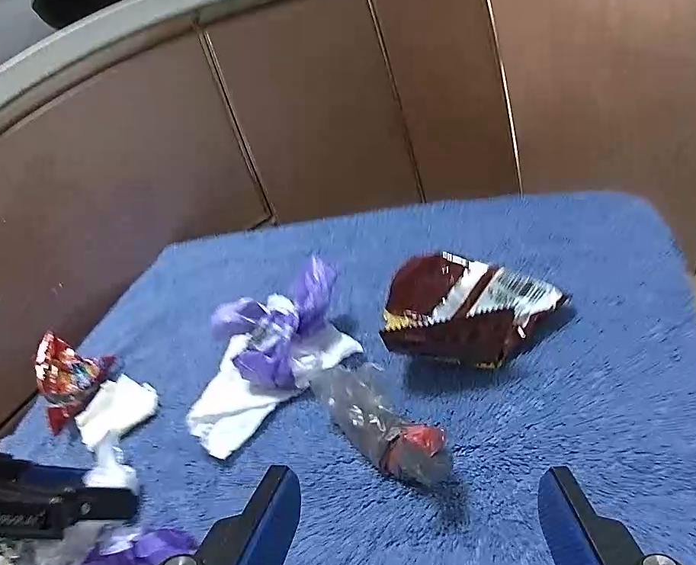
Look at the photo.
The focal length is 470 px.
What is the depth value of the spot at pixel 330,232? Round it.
~0.46 meters
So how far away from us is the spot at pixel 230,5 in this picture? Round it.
~0.56 meters
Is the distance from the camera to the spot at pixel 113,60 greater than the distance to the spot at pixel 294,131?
Nope
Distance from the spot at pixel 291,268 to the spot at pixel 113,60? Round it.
~0.37 meters
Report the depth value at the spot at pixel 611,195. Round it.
~0.37 meters
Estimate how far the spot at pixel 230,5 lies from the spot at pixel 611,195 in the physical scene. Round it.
~0.54 meters
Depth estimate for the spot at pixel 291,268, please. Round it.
~0.43 meters
